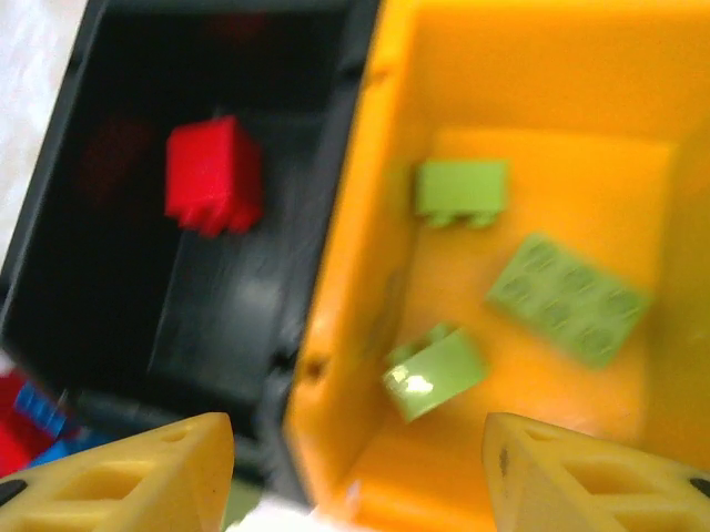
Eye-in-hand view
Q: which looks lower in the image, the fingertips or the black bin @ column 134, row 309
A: The fingertips.
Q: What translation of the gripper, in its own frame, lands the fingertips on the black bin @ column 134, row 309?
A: Left: 10.6 centimeters, down: 3.5 centimeters, forward: 11.1 centimeters.
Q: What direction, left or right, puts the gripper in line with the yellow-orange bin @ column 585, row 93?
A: Right.
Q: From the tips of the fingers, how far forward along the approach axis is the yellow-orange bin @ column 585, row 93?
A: Roughly 10.0 centimeters.
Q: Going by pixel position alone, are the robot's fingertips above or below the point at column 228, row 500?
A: Above.
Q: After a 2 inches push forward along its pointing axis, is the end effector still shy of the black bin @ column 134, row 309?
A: Yep.
